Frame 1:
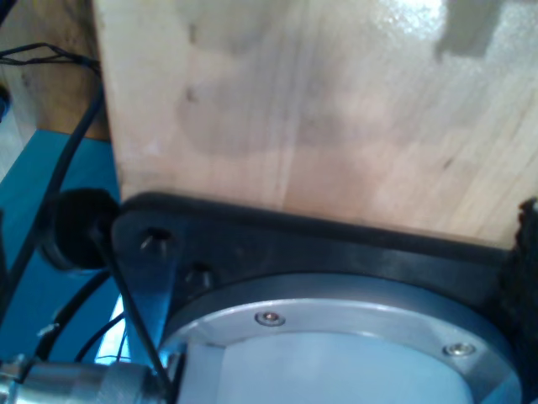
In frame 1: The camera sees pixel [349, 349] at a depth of 14.5 cm.
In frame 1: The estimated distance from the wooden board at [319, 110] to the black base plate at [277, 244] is 4.2 cm.
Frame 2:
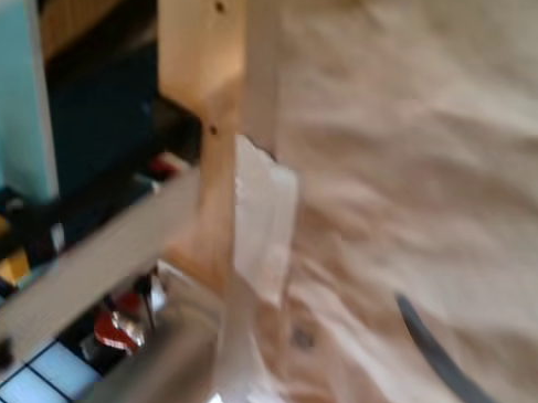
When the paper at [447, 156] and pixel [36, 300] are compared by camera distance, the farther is pixel [36, 300].
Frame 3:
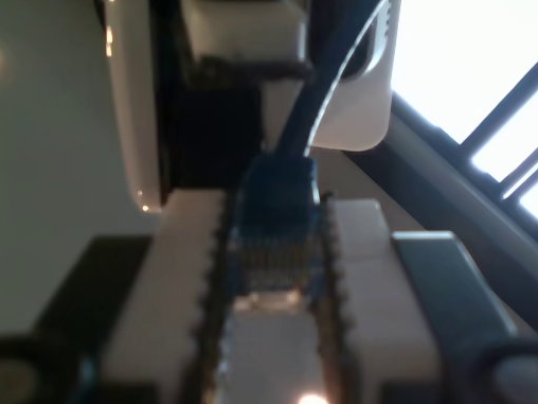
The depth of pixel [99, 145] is 248.9 cm.
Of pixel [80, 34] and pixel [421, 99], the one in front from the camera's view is pixel [80, 34].
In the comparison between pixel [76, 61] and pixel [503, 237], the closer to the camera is pixel [76, 61].
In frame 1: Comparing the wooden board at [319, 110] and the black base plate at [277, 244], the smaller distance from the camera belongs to the wooden board.
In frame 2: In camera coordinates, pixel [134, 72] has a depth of 56.7 cm.
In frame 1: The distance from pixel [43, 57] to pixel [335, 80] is 122.1 cm.
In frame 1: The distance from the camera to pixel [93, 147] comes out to 119.1 cm.
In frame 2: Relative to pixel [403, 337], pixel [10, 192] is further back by 32.1 cm.
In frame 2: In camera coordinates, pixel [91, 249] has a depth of 49.7 cm.
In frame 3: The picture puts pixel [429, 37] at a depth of 324.9 cm.
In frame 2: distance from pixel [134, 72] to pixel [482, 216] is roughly 33.9 cm
